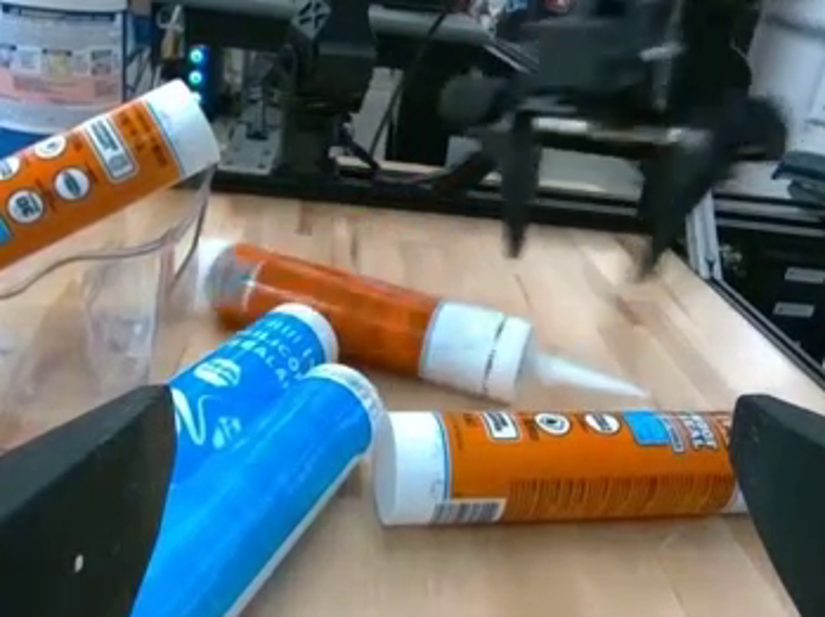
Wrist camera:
> Quick one: lateral offset from the jaws to the orange label at (542, 464)? Give it in inches. Tell me briefly.
2.0 inches right or so.
> Estimate the distance from the fingertips to the orange-and-white caulk tube at (447, 341). Give it in inches. Tell me briefly.
Close to 12.5 inches.
> What's the vertical misalignment between the gripper heading and the orange label at (542, 464), seen in the wrist cam? Give it in inches. Answer in a sentence.
It's 4.8 inches down.
